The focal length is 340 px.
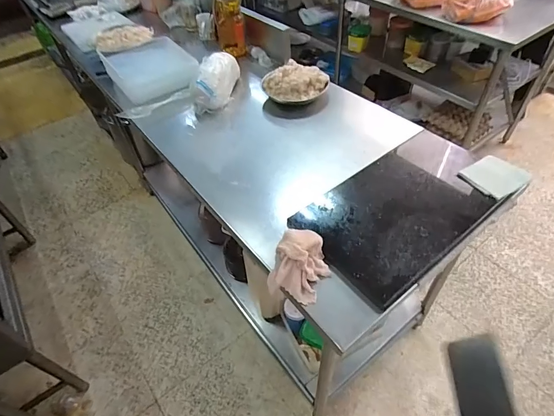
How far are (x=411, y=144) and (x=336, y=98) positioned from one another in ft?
1.245

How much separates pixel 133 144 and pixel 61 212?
2.140ft

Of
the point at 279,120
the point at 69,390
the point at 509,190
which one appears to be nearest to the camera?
the point at 509,190

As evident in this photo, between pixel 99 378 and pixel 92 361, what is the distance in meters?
0.101

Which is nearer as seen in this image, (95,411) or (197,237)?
(95,411)

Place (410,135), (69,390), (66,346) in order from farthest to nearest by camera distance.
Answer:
1. (66,346)
2. (69,390)
3. (410,135)

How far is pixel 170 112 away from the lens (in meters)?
1.311

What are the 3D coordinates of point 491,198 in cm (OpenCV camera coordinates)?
(53.9, -2.5, 86.2)

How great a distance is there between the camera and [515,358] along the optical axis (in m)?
1.442

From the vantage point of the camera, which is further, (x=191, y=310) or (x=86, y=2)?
(x=86, y=2)

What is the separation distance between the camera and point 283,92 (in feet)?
4.092

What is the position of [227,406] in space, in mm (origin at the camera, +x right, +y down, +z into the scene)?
(-197, 795, 1372)

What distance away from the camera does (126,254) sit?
1939 mm

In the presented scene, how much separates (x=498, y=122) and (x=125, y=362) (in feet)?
8.380

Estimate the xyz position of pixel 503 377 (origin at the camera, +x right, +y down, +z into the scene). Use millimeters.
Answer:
(305, 227, 460)

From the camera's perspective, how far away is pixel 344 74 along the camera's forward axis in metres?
2.560

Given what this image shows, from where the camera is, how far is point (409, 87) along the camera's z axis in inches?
92.17

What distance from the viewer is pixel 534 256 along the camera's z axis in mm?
1769

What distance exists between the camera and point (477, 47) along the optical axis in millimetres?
1957

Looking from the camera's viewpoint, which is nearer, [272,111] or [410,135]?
[410,135]

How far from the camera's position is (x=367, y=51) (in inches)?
97.45

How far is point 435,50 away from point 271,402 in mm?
2157

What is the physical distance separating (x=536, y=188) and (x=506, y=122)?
47.0 centimetres
